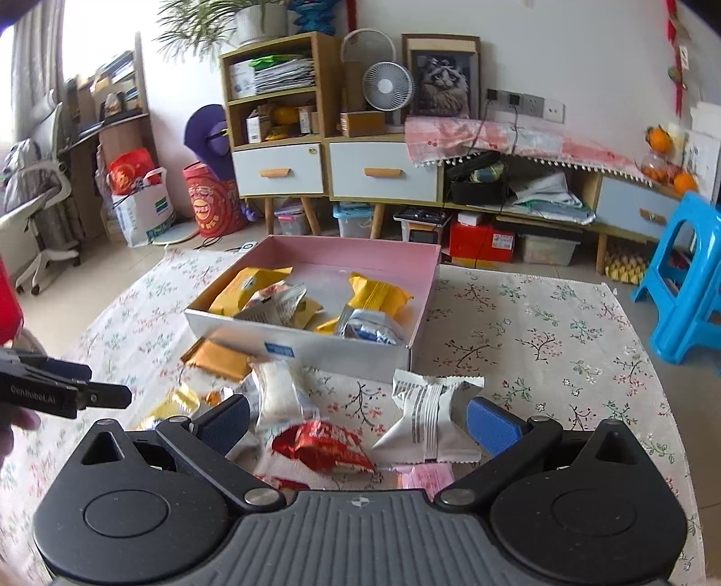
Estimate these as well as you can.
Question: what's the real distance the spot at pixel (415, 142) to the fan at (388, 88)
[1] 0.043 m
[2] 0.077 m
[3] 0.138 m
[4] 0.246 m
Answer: 4

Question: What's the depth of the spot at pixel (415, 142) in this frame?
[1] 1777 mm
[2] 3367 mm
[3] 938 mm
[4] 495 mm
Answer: 3

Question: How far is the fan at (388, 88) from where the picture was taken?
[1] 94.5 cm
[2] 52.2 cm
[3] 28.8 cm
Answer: 1

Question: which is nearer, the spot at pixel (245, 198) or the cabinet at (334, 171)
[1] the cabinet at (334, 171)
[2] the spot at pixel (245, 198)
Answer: 1

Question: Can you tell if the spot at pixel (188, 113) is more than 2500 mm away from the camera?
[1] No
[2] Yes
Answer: 1

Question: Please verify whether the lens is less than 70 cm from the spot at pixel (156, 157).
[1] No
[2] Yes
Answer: 1

